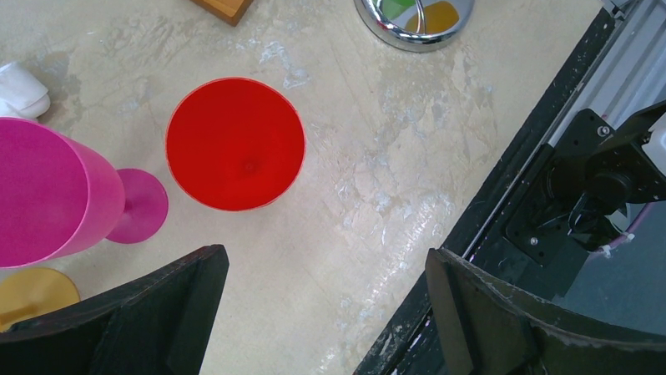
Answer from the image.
Which way in the image should the red cup seen at column 234, row 132 be dragged so it ends up nearer the pink cup seen at column 64, row 201, right or left?
left
Which way does the pink cup seen at column 64, row 201 slide in the picture if it's pulled toward the red cup seen at column 234, row 132, left or right?
right
